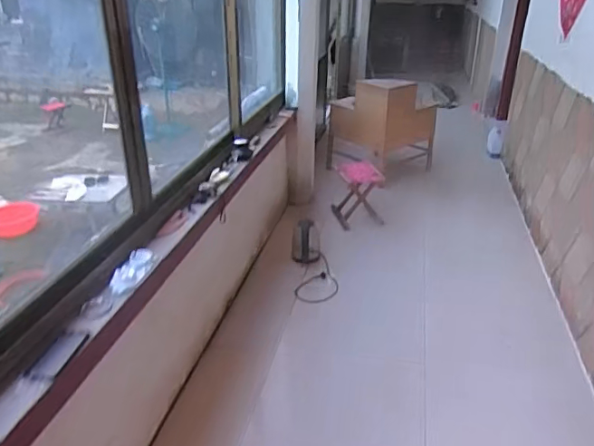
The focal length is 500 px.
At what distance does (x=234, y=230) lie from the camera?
6.755 ft

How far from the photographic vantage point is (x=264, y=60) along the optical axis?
276.2cm

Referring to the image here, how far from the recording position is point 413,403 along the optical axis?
74.32 inches

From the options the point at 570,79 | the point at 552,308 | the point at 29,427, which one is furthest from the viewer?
the point at 570,79

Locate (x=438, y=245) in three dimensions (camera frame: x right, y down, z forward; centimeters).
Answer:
(76.8, 12.0, 270.4)

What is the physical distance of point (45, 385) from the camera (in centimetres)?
104.1

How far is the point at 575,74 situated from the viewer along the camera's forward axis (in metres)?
2.334

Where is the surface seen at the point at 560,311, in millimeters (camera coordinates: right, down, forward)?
(1128, 377, 2115)

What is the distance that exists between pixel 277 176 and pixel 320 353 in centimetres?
106.1

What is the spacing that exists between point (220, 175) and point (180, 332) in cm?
60.1

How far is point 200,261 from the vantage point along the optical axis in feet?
5.776

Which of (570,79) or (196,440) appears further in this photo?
(570,79)

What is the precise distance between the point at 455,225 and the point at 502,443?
1.377m

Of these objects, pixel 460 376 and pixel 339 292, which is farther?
pixel 339 292

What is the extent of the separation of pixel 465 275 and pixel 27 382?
6.445 feet

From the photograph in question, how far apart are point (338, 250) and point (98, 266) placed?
155.7cm

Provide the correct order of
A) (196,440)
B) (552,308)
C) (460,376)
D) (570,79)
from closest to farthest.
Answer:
(196,440) < (460,376) < (552,308) < (570,79)

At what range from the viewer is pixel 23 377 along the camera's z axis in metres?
1.050

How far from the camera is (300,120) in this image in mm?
2905

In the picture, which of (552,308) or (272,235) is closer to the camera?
(552,308)

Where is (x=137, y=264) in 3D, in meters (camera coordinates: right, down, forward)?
(-0.435, 0.112, 1.389)

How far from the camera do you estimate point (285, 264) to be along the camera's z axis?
8.028 feet

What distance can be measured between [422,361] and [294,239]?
873 mm
